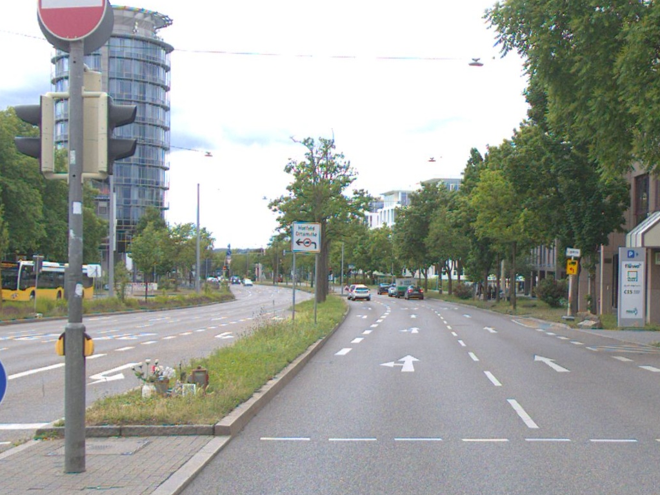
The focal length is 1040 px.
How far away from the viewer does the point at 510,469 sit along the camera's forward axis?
29.1 ft

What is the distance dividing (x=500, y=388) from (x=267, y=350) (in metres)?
7.32

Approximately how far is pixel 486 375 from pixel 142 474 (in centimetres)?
1145

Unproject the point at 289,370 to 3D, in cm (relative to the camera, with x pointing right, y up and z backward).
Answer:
(-70, -206, -1852)

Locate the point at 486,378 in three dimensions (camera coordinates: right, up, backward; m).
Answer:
(2.76, -2.21, -18.18)

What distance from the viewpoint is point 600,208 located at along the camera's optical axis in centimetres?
4519

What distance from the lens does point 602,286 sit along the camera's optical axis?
2187 inches

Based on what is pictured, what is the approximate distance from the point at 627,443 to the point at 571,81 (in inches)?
699

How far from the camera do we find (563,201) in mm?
49256

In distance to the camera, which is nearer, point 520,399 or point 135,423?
point 135,423

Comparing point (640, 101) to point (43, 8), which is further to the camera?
point (640, 101)

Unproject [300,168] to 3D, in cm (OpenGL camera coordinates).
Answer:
(-215, 569, -7929)

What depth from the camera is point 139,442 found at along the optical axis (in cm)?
1026

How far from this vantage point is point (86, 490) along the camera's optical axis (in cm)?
773

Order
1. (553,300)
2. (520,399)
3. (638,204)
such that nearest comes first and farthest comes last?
(520,399) < (638,204) < (553,300)

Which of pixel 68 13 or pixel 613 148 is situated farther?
pixel 613 148

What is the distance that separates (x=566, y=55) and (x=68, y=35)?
62.9 feet

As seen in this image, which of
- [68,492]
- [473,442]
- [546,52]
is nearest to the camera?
[68,492]

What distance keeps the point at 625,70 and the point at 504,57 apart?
447 cm

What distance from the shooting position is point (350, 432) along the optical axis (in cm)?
1119

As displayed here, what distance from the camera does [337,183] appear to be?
70.4m

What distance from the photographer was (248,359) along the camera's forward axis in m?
19.6

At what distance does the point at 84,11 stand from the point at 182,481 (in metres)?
3.67
